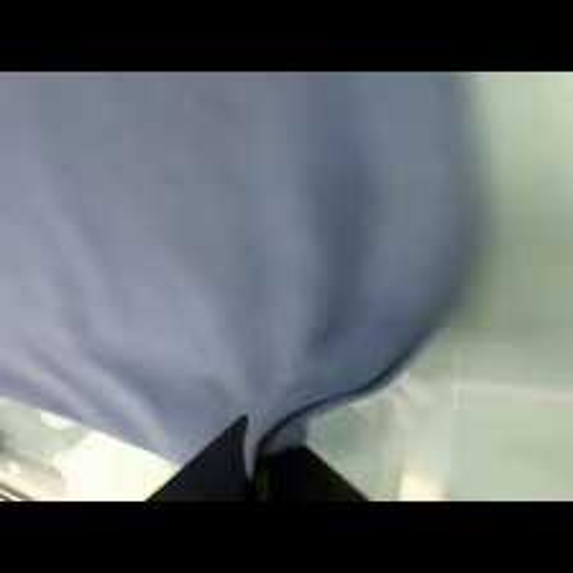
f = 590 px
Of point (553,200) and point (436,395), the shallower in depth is point (553,200).
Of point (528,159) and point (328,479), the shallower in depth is point (528,159).
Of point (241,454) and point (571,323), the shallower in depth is point (571,323).
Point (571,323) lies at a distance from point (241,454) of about 89 millimetres.
